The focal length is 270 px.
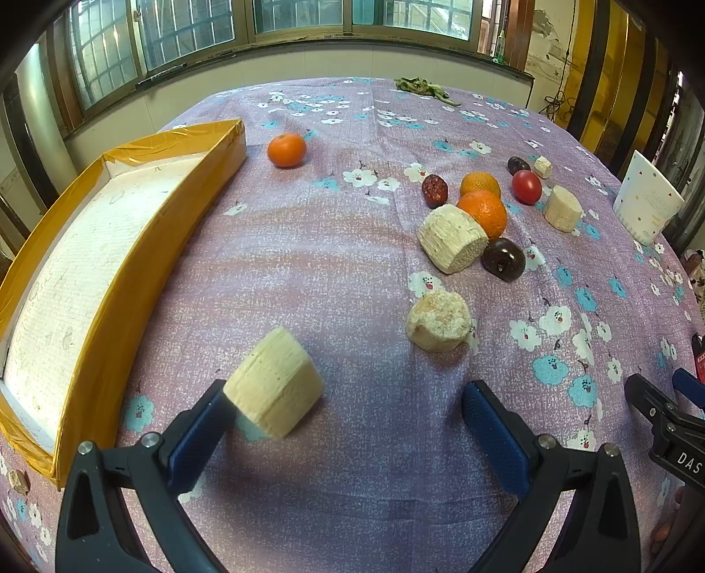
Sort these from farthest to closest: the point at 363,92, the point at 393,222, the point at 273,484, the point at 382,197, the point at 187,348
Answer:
the point at 363,92, the point at 382,197, the point at 393,222, the point at 187,348, the point at 273,484

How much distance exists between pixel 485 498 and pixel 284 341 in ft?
0.353

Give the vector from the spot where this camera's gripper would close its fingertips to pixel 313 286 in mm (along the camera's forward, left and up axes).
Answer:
(12, 18, 44)

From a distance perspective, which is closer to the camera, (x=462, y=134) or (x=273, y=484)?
(x=273, y=484)

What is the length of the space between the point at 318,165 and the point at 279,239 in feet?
0.308

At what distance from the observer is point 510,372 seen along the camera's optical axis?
113mm

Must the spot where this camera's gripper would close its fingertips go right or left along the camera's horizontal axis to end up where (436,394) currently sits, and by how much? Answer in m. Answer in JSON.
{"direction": "right", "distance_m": 0.039}

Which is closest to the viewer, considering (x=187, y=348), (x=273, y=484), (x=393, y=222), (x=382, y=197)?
(x=273, y=484)

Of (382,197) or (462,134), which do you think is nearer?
(382,197)

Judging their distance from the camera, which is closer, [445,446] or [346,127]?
[445,446]

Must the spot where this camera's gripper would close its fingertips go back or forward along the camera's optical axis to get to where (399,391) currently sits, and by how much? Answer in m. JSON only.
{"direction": "back", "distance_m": 0.019}

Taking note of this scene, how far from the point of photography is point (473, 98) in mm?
433

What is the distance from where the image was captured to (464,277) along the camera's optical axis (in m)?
0.145

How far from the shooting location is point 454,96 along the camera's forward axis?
1.375 feet

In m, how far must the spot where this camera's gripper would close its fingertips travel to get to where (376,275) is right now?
0.055

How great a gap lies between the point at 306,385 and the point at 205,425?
40mm

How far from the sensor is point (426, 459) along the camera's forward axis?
0.310 ft

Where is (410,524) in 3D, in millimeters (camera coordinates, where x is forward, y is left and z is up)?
(79, -25, -87)

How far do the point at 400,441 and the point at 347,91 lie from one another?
0.527m

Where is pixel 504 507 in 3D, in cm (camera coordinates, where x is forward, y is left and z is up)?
(7.8, -6.8, -8.9)

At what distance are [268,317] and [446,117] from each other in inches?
15.31

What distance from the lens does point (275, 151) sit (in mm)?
200

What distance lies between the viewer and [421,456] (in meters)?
0.096

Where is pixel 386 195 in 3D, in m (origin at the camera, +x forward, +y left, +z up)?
(0.188, -0.029, 0.080)

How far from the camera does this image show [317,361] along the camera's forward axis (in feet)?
0.393

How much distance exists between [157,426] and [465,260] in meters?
0.183

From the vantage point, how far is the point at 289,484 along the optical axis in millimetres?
89
